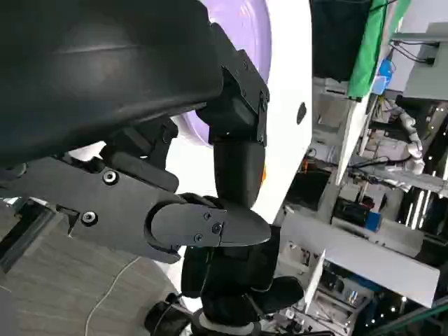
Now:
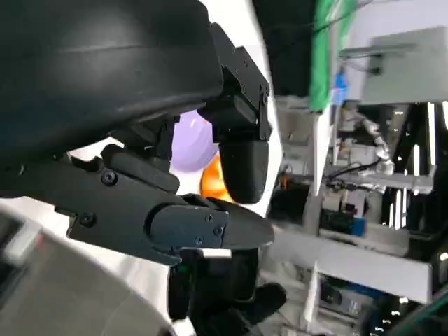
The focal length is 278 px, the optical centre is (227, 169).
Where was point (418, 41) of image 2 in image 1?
out of view
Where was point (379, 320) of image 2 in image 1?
[376, 313]
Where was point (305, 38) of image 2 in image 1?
[359, 15]
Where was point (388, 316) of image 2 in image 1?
[387, 311]
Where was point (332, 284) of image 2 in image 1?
[337, 273]
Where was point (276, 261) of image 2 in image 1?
[284, 242]
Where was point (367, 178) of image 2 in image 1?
[392, 174]
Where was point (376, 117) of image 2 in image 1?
[417, 112]
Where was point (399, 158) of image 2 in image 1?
[429, 158]
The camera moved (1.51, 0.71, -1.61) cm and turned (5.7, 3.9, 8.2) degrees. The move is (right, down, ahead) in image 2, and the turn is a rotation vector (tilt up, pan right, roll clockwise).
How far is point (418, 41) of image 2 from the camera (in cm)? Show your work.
Match in image 1: out of view, so can't triangulate
Depth by eye ≈ 142.1 cm
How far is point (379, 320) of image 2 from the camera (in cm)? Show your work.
Match in image 1: (376, 313)
Lens distortion: small
With the camera's turn undone = (376, 313) rotated by (-5.7, -3.9, -8.2) degrees = (381, 321)
Parallax in x = 381 - 379 = 2 px, too small to triangulate
Depth by eye ≈ 375.6 cm
